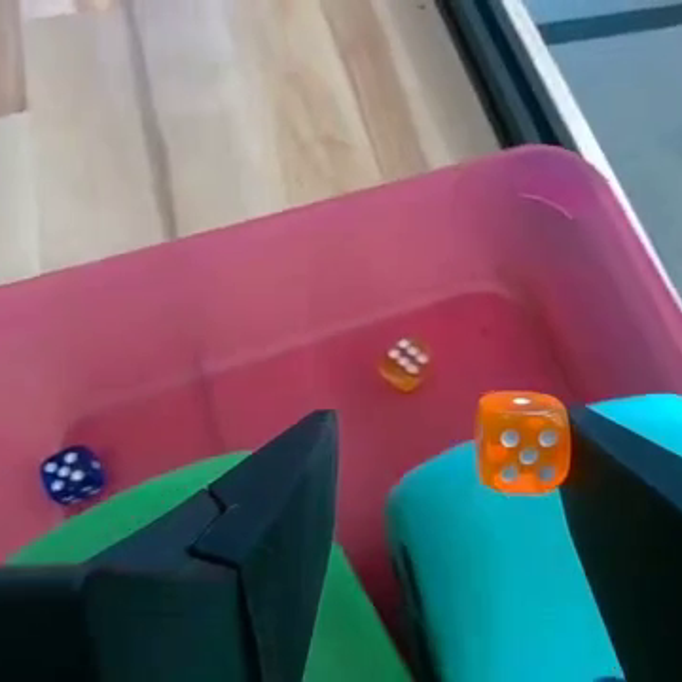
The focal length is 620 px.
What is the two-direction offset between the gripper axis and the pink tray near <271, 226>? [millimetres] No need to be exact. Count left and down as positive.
(+44, -27)
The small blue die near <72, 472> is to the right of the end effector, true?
No
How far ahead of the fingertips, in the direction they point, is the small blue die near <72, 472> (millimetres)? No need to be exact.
61
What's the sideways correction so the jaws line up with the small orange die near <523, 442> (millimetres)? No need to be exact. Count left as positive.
-9
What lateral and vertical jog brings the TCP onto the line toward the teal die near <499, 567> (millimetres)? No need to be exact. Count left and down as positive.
(-8, +24)
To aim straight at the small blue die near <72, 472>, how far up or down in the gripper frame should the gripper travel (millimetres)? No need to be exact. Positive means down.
+45
